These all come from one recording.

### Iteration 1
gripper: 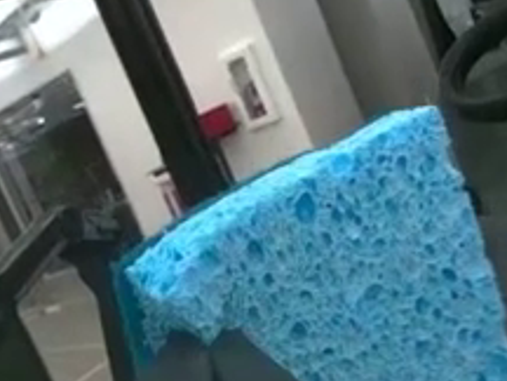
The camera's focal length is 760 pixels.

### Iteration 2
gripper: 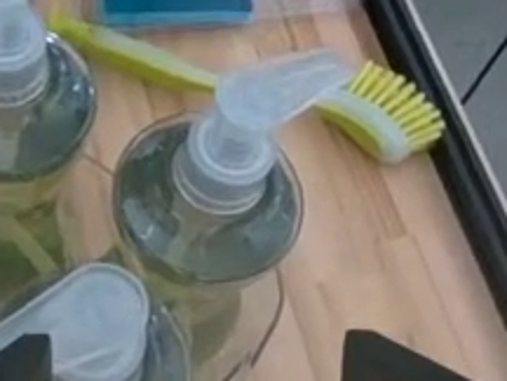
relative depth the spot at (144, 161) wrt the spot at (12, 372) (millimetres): 160

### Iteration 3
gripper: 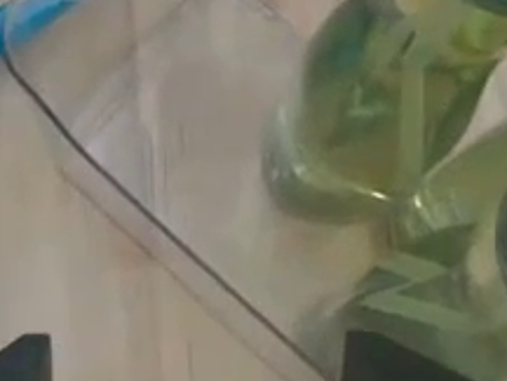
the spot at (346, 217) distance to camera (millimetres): 394
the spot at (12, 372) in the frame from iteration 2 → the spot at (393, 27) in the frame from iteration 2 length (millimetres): 514

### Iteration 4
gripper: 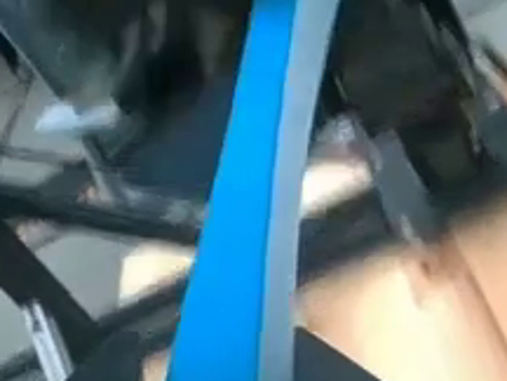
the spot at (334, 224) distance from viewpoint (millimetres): 698
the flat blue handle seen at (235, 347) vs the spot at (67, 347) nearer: flat blue handle seen at (235, 347)
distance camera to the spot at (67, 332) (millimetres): 687

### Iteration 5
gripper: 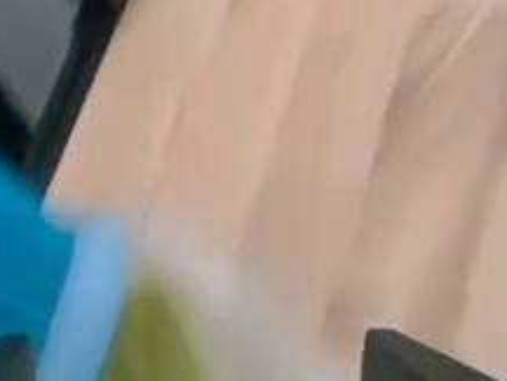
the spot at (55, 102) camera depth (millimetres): 395
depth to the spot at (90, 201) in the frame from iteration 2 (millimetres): 451
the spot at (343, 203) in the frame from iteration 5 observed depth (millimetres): 349
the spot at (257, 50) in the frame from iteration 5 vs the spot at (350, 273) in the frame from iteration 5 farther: spot at (257, 50) in the frame from iteration 5
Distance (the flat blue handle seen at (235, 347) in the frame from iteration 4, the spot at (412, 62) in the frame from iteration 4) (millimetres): 500
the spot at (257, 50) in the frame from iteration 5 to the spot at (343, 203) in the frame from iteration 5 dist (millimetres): 95
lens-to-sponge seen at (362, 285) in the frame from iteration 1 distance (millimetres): 117
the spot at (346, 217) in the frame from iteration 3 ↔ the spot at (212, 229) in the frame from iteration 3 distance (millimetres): 67
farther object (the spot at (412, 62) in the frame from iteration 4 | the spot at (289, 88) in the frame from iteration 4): spot at (412, 62) in the frame from iteration 4
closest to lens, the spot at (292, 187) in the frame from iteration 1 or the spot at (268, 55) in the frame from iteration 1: spot at (292, 187) in the frame from iteration 1
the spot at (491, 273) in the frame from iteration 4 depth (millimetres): 583
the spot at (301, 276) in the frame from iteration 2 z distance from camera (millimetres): 469
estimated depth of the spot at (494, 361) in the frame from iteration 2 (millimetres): 476
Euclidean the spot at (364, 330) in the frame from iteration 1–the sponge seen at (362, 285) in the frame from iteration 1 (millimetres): 7
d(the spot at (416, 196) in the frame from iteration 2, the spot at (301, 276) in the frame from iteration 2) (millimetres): 103
